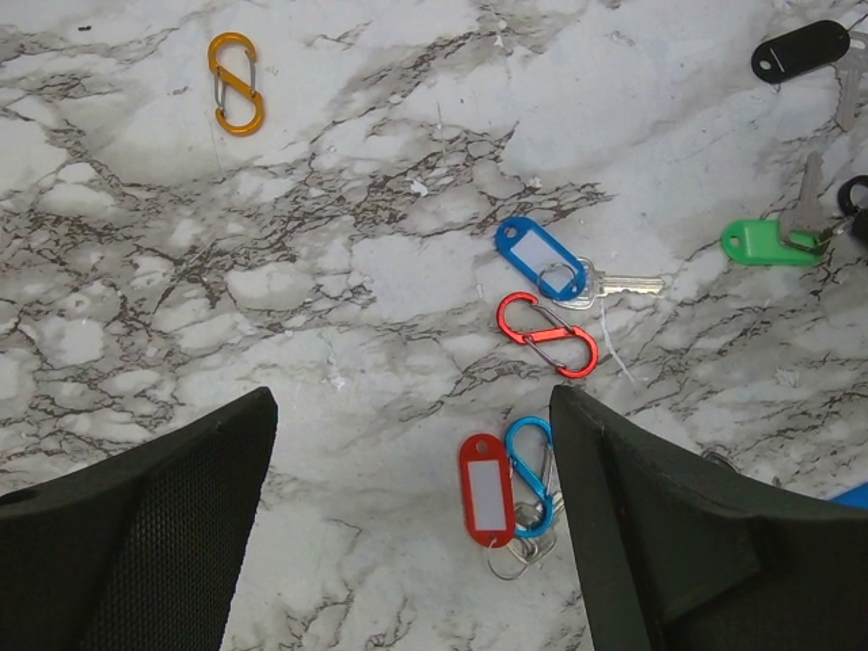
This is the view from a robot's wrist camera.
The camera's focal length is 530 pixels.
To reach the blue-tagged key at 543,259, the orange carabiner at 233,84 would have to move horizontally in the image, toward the right.
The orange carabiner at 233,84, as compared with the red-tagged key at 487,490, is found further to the left in the image.
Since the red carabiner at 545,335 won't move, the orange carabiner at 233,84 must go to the right in the image to meet it.
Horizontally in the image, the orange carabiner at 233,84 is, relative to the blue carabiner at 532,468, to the left.
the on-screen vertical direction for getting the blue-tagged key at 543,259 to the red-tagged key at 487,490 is down
